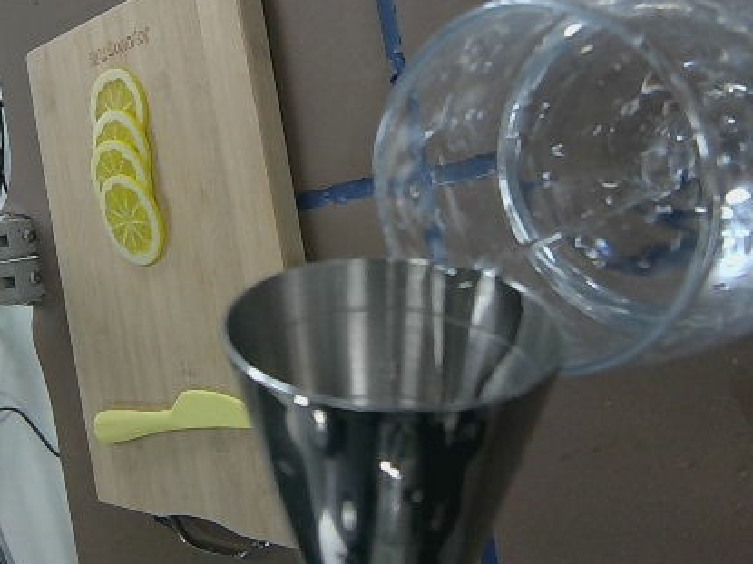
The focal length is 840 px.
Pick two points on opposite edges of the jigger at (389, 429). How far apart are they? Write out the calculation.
True size ≈ 4.5 cm
Edges: (256, 429), (530, 429)
Size in the image = 530 − 256 = 274 px
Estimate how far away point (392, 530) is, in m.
0.133
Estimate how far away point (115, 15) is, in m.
0.537
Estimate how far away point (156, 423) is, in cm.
53.5
